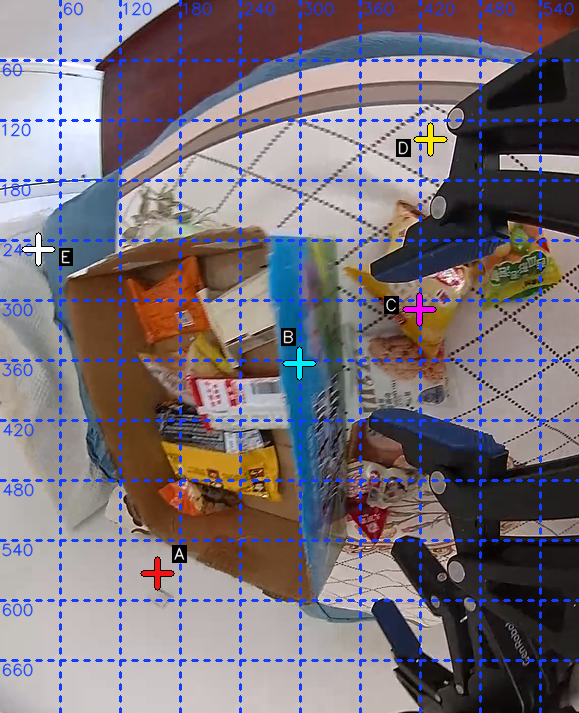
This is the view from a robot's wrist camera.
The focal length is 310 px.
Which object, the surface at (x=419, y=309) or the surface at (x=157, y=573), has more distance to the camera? The surface at (x=157, y=573)
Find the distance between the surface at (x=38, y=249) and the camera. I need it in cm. Approx. 103.5 cm
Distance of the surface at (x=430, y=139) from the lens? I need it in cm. Approx. 17.0 cm
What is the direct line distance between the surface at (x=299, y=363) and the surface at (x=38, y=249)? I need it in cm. Approx. 152.1 cm
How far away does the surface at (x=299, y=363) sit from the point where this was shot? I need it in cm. Approx. 17.8 cm
